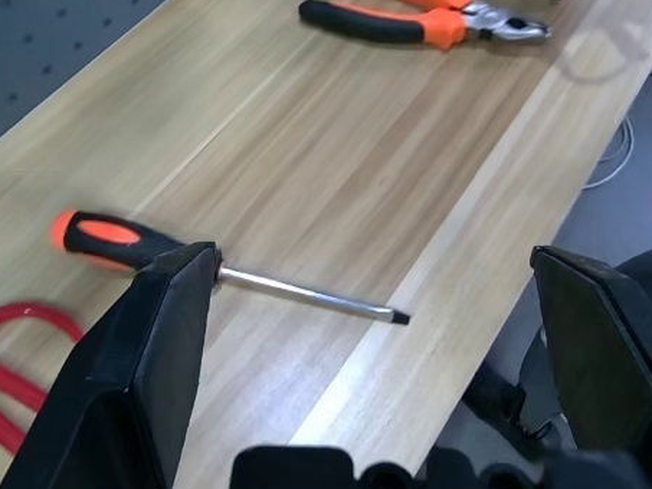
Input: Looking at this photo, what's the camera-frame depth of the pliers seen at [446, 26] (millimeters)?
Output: 338 mm
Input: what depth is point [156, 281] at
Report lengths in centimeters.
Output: 10.2 cm
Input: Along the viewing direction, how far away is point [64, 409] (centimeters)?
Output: 7.6 cm
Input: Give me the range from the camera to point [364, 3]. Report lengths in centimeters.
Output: 36.8 cm
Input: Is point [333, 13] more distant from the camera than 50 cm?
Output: nope
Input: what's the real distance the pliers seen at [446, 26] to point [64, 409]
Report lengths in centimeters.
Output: 32.3 cm
